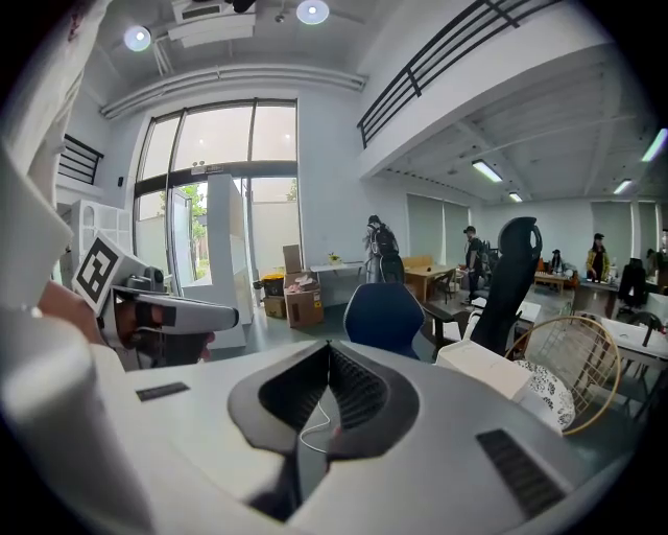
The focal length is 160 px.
**Question:** Does the blue chair near (385, 315) lie beyond 0.51 m of the camera? (yes/no)
**Answer:** yes

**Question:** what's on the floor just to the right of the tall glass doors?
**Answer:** there are some cardboard boxes stacked there.

**Question:** What depth does the camera see point (422, 262) at?
**Answer:** 3.5 m

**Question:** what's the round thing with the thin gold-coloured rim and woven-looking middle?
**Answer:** a round wicker-style chair

**Question:** How far from the camera would you say point (435, 288) is?
**Answer:** 3.4 m

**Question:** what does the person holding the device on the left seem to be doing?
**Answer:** holding up a hand-held gripper with a marker on it

